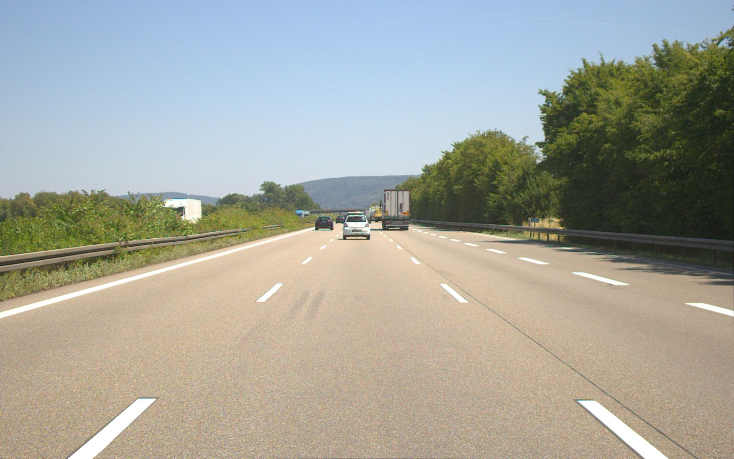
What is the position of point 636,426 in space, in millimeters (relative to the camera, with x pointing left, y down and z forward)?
(-1969, 1450, 9482)

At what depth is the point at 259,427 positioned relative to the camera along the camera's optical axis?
9.38 m

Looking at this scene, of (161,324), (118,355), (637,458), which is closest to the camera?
(637,458)

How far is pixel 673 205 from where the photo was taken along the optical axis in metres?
51.5

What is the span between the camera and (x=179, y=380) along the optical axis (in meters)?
12.1

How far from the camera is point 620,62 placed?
7408 cm

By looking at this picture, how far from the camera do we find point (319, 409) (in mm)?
10256

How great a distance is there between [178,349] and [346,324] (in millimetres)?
3747

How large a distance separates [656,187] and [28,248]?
95.4 feet

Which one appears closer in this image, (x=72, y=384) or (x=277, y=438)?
(x=277, y=438)

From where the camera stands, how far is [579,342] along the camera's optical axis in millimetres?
15743

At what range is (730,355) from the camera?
1433cm

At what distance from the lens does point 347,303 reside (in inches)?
876

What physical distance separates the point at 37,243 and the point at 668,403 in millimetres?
20839

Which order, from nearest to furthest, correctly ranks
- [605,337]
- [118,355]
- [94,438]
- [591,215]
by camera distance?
[94,438], [118,355], [605,337], [591,215]

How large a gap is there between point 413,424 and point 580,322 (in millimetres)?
9463

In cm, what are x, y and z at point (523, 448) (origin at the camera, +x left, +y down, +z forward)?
(-104, 146, 858)

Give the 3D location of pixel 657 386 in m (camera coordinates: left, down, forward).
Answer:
(-2.60, 1.43, 11.61)

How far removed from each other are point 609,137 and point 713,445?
182 ft

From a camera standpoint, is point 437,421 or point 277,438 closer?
point 277,438

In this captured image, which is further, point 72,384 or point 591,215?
point 591,215

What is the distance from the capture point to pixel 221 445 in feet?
28.6

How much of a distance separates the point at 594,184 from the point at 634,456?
210 ft
